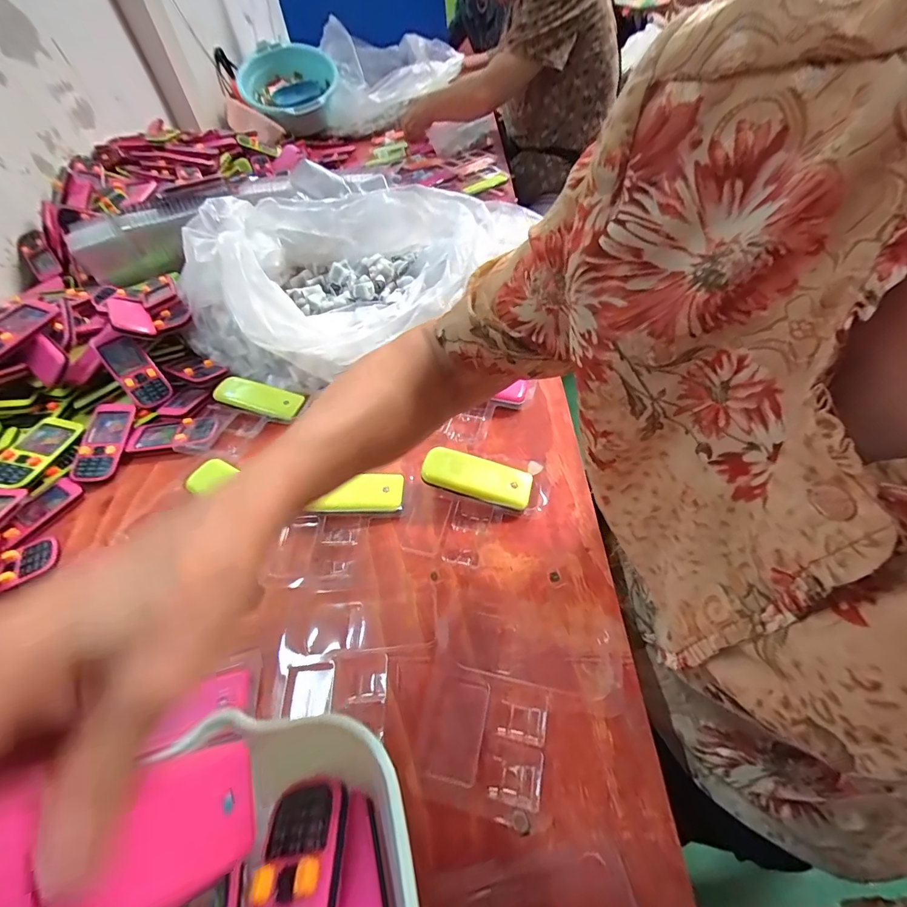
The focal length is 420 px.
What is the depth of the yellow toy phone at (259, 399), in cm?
51.7
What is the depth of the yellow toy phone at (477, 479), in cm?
39.8
